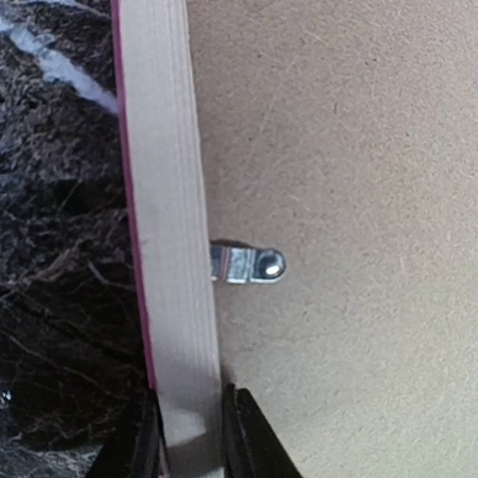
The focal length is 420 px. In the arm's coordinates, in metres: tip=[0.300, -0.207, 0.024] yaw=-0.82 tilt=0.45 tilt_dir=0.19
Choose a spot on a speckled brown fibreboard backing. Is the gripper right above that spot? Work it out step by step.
Speckled brown fibreboard backing: pixel (391, 68)
Where the gripper would land: (184, 394)
Error right in the image ≈ 0.066 m
Error up in the image ≈ 0.086 m
Image right, in the arm's axes = (cos(yaw), sin(yaw)) = (cos(-0.82), sin(-0.82)) = (0.682, -0.731)
Image up, in the arm's axes = (-sin(yaw), cos(yaw)) = (0.731, 0.682)
Move = error right · image right + error up · image up = 0.066 · (0.682, -0.731) + 0.086 · (0.731, 0.682) = (0.108, 0.010) m
Goal = tip + move = (0.300, -0.207) + (0.108, 0.010) = (0.408, -0.197) m
Distance to move = √(0.108² + 0.010²) = 0.108 m
Lined up (within 0.02 m)? 0.108 ≥ 0.02, so no
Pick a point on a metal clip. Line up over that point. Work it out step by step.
Metal clip: pixel (239, 265)
Where the gripper would land: (184, 394)
Error right in the image ≈ 0.015 m
Error up in the image ≈ 0.032 m
Image right, in the arm's axes = (cos(yaw), sin(yaw)) = (cos(-0.82), sin(-0.82)) = (0.682, -0.731)
Image up, in the arm's axes = (-sin(yaw), cos(yaw)) = (0.731, 0.682)
Move = error right · image right + error up · image up = 0.015 · (0.682, -0.731) + 0.032 · (0.731, 0.682) = (0.034, 0.011) m
Goal = tip + move = (0.300, -0.207) + (0.034, 0.011) = (0.334, -0.196) m
Distance to move = √(0.034² + 0.011²) = 0.036 m
Already lined up (within 0.02 m)? 0.036 ≥ 0.02, so no
